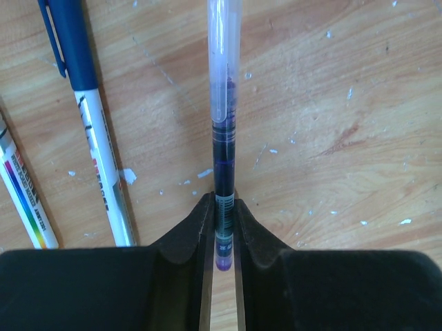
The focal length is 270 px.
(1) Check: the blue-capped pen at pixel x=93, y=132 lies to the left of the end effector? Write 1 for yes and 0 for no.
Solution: 1
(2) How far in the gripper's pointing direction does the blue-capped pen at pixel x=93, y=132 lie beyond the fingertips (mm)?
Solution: Approximately 9 millimetres.
